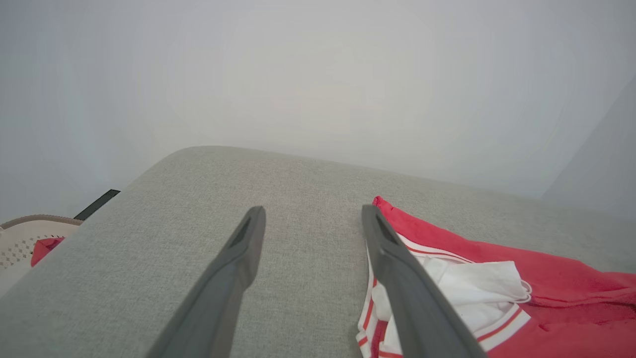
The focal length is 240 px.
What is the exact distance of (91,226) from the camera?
26.2 cm

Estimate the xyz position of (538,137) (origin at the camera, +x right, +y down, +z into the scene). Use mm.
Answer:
(575, -87, 612)

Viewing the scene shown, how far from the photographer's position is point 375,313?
212 millimetres

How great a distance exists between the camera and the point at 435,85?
556mm

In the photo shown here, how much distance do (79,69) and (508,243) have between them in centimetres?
92.5

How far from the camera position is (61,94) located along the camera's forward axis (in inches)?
21.85

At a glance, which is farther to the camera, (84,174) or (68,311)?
(84,174)

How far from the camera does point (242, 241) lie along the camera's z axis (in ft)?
0.274

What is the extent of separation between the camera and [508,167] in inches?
26.02

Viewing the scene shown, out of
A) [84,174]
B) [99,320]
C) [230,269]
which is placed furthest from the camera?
[84,174]

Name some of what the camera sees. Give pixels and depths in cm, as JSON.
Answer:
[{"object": "garment", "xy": [546, 283], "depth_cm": 25.0}]

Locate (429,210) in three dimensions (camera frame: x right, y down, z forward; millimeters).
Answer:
(154, 54, 336)

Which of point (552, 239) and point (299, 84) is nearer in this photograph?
point (552, 239)

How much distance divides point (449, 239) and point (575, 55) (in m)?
0.581

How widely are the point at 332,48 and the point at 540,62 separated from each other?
0.468 meters

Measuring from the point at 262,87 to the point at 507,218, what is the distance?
0.537m

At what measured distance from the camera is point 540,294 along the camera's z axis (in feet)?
0.772

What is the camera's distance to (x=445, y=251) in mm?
272
